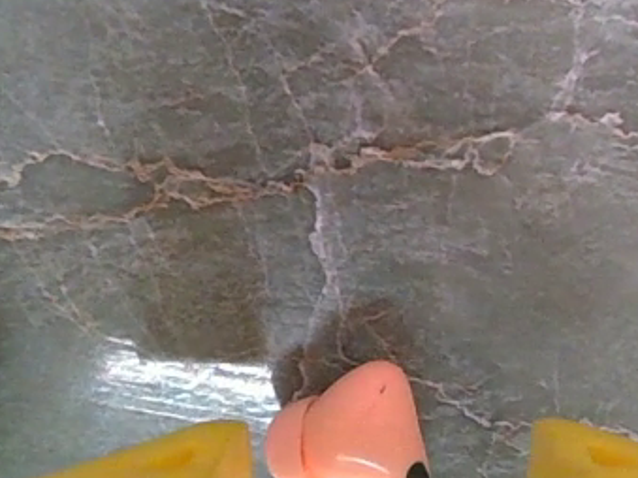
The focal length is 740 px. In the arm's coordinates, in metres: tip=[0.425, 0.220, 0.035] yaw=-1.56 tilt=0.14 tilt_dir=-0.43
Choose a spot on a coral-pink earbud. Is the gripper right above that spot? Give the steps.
Coral-pink earbud: pixel (349, 435)
Spot straight below the gripper: (388, 429)
Error right in the image ~ -0.005 m
Error up in the image ~ -0.001 m
Image right, in the arm's axes = (cos(yaw), sin(yaw)) = (cos(-1.56), sin(-1.56)) = (0.011, -1.000)
Image up, in the arm's axes = (-sin(yaw), cos(yaw)) = (1.000, 0.011)
Move = error right * image right + error up * image up = -0.005 * (0.011, -1.000) + (-0.001) * (1.000, 0.011) = (-0.001, 0.005) m
Target = tip + move = (0.425, 0.220) + (-0.001, 0.005) = (0.424, 0.225) m
Length of the move = sqrt((-0.001)**2 + 0.005**2) = 0.005 m
Lined up (within 0.02 m)? 0.005 < 0.02, so yes
